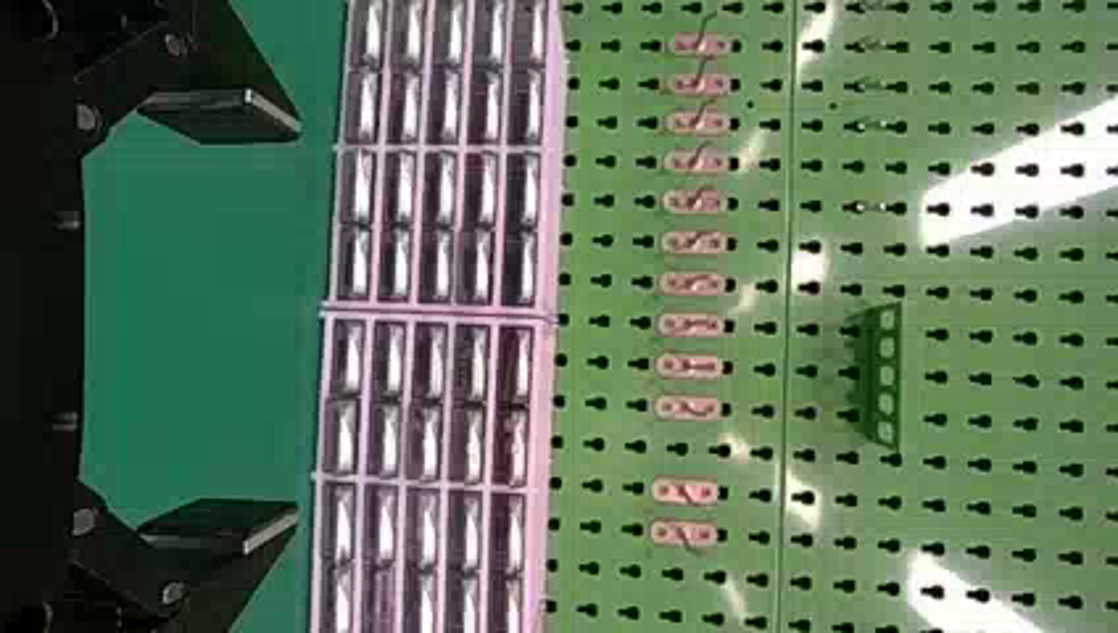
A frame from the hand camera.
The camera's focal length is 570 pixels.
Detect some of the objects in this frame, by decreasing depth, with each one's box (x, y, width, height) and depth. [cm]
1. green pegboard: [548, 0, 570, 633]; 64.2 cm
2. pink storage rack: [311, 0, 256, 633]; 54.8 cm

